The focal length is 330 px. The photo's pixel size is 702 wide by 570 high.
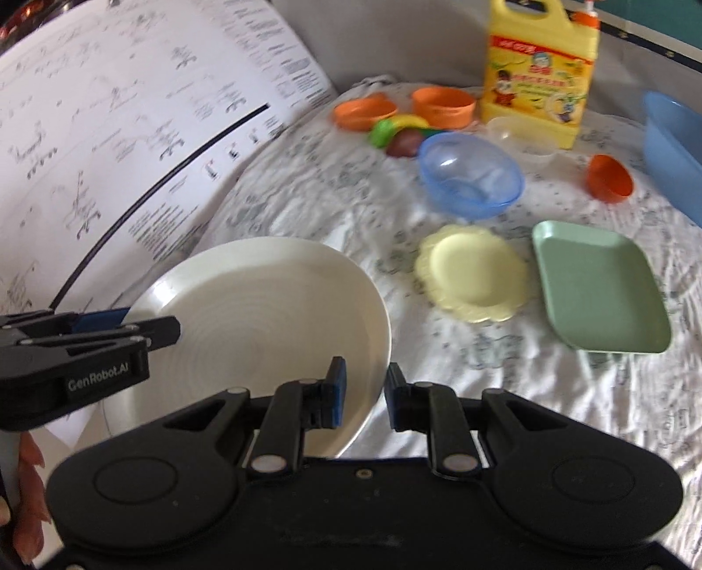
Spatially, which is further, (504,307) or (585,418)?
(504,307)

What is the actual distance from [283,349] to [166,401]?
7.7 centimetres

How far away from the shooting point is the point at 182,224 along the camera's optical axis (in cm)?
35.7

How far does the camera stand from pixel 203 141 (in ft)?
1.25

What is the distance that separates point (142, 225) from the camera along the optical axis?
12.73 inches

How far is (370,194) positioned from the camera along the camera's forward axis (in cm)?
33.2

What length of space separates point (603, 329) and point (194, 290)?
31.2 cm

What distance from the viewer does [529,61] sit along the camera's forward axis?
295mm

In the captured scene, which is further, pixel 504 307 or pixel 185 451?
pixel 504 307

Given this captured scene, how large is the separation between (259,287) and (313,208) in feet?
0.52

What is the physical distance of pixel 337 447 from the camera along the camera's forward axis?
4.96 inches

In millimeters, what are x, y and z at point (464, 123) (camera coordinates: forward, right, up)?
(392, 138, 229)

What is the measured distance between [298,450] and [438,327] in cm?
18.2

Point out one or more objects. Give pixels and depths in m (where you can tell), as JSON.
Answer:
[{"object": "sage-green rectangular tray", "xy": [601, 285], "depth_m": 0.237}, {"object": "pale yellow scalloped dish", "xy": [472, 274], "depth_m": 0.255}, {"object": "deep blue basin", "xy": [671, 149]}, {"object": "small orange cup", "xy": [610, 178], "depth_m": 0.296}, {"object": "small clear container", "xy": [522, 138]}, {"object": "translucent blue plastic bowl", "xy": [472, 176], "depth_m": 0.329}]

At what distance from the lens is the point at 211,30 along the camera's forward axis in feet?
1.27

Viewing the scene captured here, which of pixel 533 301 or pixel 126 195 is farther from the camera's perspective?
pixel 126 195

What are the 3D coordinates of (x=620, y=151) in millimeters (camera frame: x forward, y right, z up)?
(355, 398, 214)

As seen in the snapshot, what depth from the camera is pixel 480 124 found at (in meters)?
0.41
